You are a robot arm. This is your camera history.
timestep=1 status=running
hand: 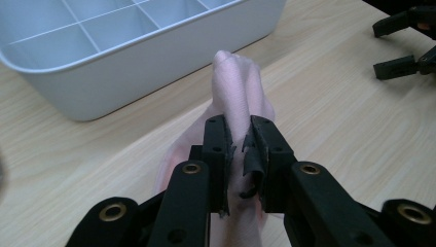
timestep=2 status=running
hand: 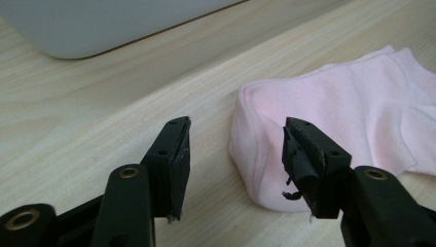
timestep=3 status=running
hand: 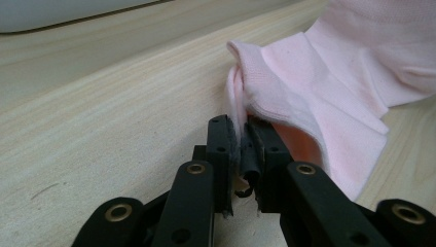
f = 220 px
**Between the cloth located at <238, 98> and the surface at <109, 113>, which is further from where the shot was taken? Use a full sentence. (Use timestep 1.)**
Between the surface at <109, 113> and the cloth located at <238, 98>, the one lying at greater depth is the surface at <109, 113>.

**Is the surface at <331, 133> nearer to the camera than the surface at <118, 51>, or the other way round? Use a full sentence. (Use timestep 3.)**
Between the surface at <118, 51> and the surface at <331, 133>, the lens is nearest to the surface at <331, 133>.

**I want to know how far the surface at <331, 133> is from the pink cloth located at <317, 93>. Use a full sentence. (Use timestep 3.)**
The estimated distance from the pink cloth located at <317, 93> to the surface at <331, 133> is 2.7 cm.

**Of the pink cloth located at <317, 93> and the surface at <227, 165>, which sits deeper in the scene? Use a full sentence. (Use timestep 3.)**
Of the pink cloth located at <317, 93> and the surface at <227, 165>, the one farther from the camera is the pink cloth located at <317, 93>.

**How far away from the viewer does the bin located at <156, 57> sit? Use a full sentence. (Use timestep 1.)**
The picture puts the bin located at <156, 57> at a depth of 20.5 cm.

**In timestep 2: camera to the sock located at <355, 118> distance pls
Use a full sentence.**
The range from the camera to the sock located at <355, 118> is 13.1 cm.

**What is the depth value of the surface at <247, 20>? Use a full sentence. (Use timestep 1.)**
The distance between the lens and the surface at <247, 20> is 25.6 cm.

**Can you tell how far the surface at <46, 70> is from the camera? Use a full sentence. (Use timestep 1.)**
The surface at <46, 70> sits 15.4 cm from the camera.

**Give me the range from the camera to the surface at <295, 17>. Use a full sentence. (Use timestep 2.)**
The surface at <295, 17> is at a depth of 18.8 cm.

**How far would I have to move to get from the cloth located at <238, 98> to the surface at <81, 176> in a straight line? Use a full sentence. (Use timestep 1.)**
From the cloth located at <238, 98> to the surface at <81, 176> it is 16.9 cm.

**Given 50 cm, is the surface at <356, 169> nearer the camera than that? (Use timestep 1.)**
yes

